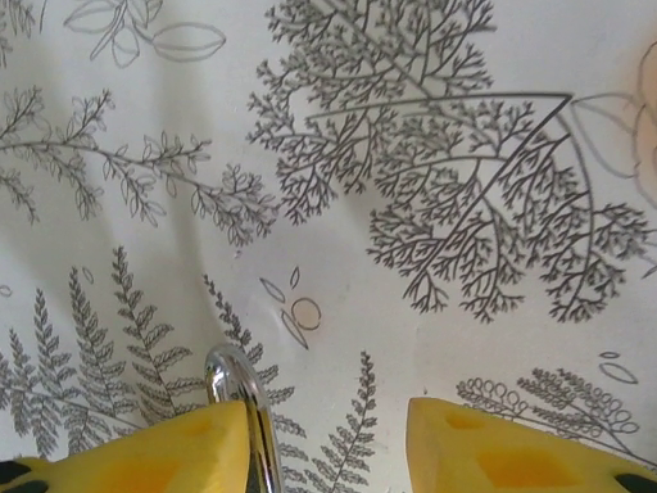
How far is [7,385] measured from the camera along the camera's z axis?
0.164 metres

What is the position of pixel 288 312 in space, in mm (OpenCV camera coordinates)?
(-9, 15, 115)

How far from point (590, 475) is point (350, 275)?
2.23 inches

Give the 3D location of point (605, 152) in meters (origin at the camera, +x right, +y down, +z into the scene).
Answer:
(0.047, -0.016, 0.085)

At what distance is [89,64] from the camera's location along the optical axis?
0.126 meters

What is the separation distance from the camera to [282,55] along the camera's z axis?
105mm

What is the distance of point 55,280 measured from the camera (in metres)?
0.146

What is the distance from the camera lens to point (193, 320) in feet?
0.417

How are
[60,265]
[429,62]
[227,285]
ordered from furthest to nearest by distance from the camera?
[60,265] → [227,285] → [429,62]

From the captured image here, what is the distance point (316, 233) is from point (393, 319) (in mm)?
24

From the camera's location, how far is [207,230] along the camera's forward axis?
0.395 ft

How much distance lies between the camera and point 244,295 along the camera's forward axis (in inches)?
4.70

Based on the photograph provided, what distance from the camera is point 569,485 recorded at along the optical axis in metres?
0.064

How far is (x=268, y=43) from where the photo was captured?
0.105 m

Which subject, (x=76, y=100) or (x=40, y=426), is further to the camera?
(x=40, y=426)

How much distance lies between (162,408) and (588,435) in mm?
104

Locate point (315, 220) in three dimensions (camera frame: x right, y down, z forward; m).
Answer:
(-0.003, -0.006, 0.109)

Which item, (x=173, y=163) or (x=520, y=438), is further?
(x=173, y=163)

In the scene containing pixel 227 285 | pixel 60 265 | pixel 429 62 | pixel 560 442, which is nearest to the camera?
pixel 560 442

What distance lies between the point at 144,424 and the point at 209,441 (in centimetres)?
7.8

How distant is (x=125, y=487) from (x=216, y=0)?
0.316ft

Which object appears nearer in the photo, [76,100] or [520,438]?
[520,438]
